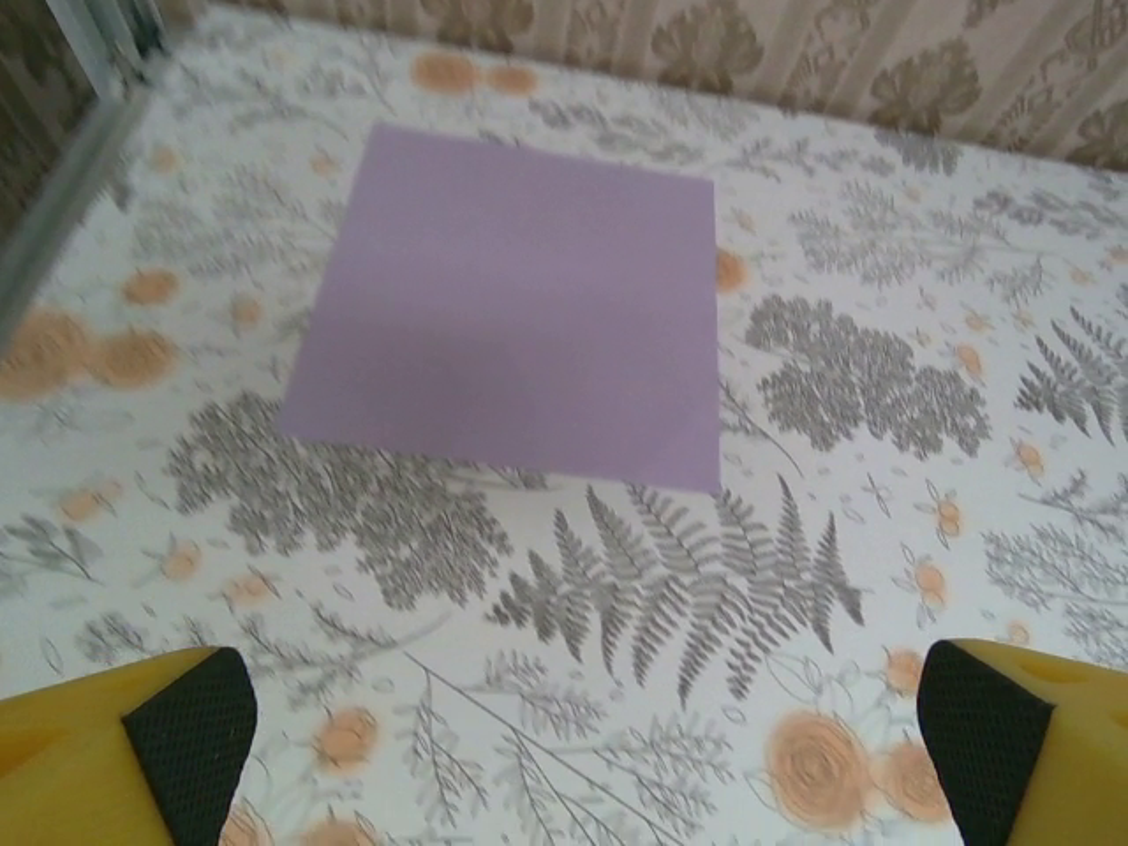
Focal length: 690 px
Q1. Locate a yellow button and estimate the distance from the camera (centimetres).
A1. I'd need a view that shows the yellow button, and this one doesn't.

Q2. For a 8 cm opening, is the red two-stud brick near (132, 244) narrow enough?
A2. There isn't a red two-stud brick in this view.

